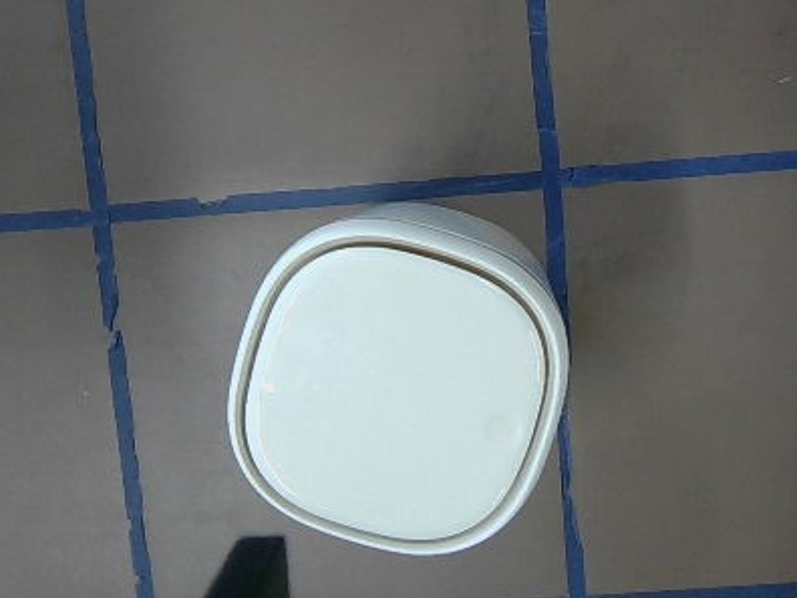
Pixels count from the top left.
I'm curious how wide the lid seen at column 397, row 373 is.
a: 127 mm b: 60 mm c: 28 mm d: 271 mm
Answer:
a
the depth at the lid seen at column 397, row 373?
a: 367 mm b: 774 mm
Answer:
a
